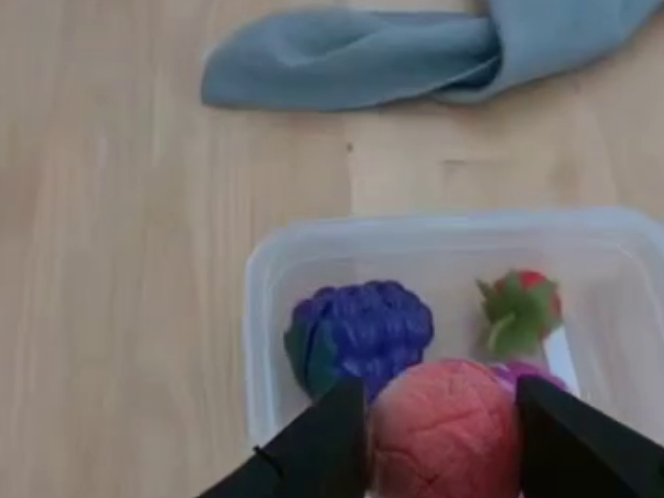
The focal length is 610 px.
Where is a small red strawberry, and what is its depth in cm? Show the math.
Position in the image: (521, 303)
Edges: (516, 270), (526, 353)
Apparent span = √((526 − 516)² + (353 − 270)²) = 84 px
Physical span ≈ 3.4 cm
Distance = focal length × physical span ÷ apparent span = 610 × 3.4 ÷ 84 = 24.7 cm
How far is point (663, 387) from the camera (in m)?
0.243
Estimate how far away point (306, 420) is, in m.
0.085
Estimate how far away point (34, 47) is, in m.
0.295
